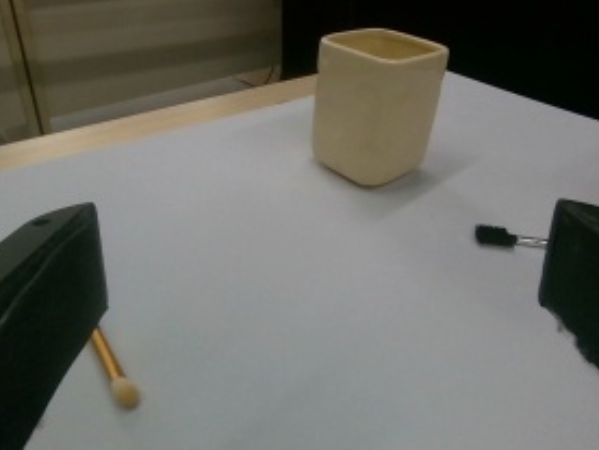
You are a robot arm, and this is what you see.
> open gripper how much for the cream square cup @ (383, 66), in mm? Roughly is fine. Just the number.
101
> Depth reading at the brush @ (491, 235), in mm? Roughly is fine. Just the number.
342
